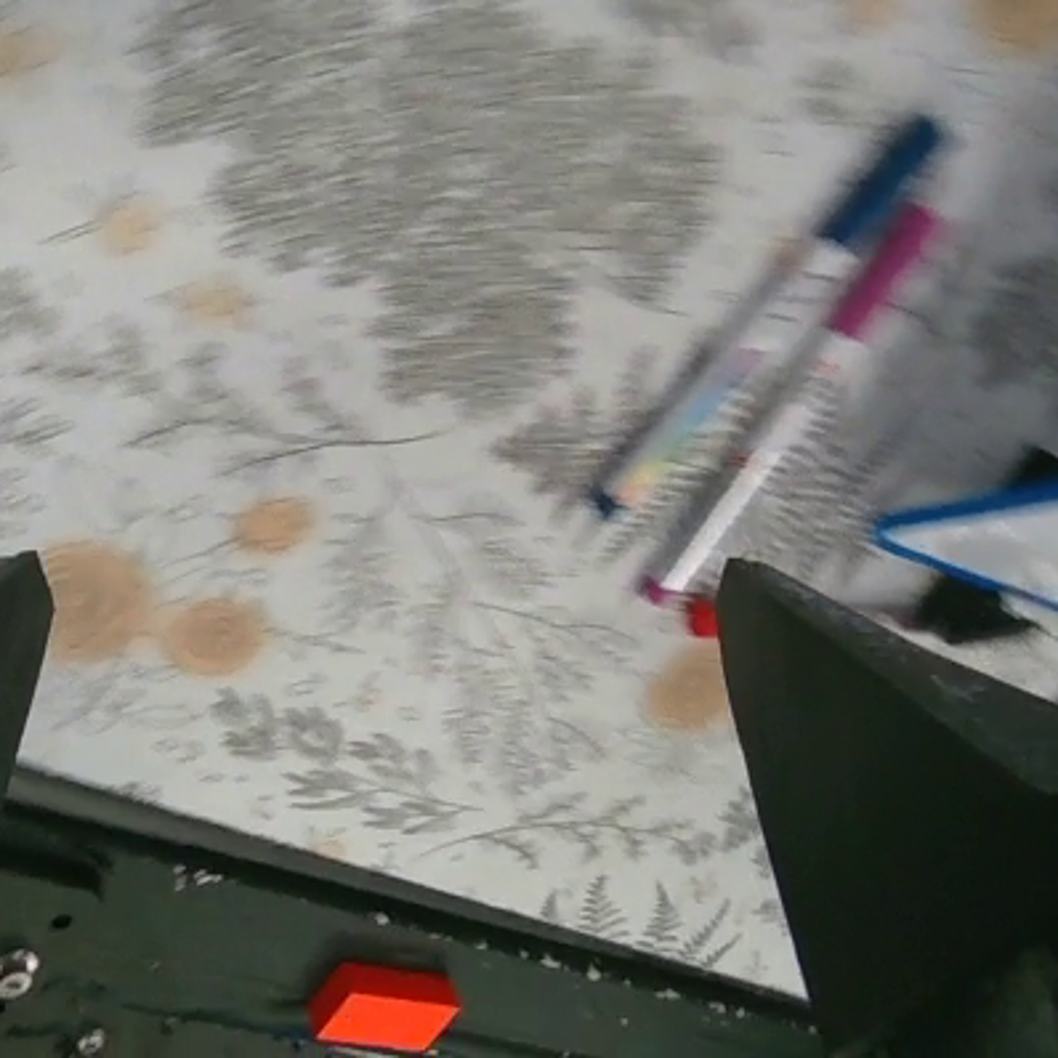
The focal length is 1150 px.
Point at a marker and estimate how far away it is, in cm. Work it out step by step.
Position in the image: (782, 307)
Opposite edges: (611, 518), (932, 124)
Span in the image = √((932 − 611)² + (518 − 124)²) = 508 px
Real span ≈ 14.0 cm
Depth = focal length × real span / span in the image = 1150 × 14.0 / 508 = 31.7 cm
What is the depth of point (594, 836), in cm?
42.4
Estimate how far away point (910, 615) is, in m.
0.416
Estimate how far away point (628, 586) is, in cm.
36.5
